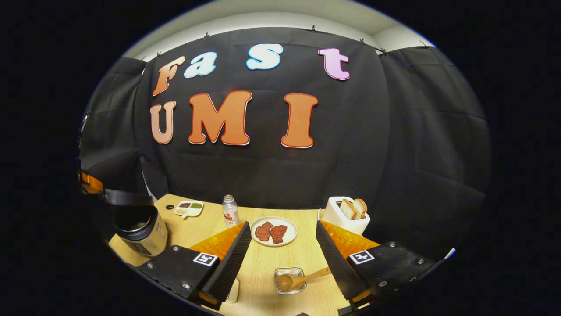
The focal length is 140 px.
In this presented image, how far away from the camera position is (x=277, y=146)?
0.672m

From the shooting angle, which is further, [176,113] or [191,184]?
[191,184]

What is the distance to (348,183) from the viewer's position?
2.411 feet

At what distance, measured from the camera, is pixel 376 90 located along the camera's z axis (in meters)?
0.582

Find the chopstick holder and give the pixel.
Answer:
(290, 281)

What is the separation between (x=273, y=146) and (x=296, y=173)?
0.649 ft

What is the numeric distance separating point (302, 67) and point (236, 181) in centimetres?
76.5

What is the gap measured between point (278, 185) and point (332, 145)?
0.369 metres

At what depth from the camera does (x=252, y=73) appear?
55.5 centimetres

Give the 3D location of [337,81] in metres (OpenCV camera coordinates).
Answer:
(0.292, -0.469, 0.584)

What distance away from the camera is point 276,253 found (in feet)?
1.319

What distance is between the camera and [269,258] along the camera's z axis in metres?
0.371

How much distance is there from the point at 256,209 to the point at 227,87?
0.740 m

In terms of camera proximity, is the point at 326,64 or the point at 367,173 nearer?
the point at 326,64

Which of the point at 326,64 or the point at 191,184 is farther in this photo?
the point at 191,184

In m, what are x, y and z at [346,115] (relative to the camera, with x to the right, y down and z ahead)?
(0.337, -0.266, 0.632)

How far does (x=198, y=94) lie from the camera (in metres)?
0.565

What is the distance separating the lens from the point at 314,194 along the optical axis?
29.59 inches
